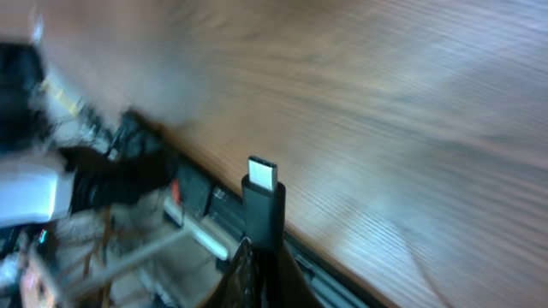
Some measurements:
the point at column 533, row 222 range from camera: 21.1 centimeters.
nearest to cam (the point at column 416, row 289|the point at column 324, row 237): The point at column 416, row 289.
the point at column 512, row 203 camera range: 21.5 centimeters.
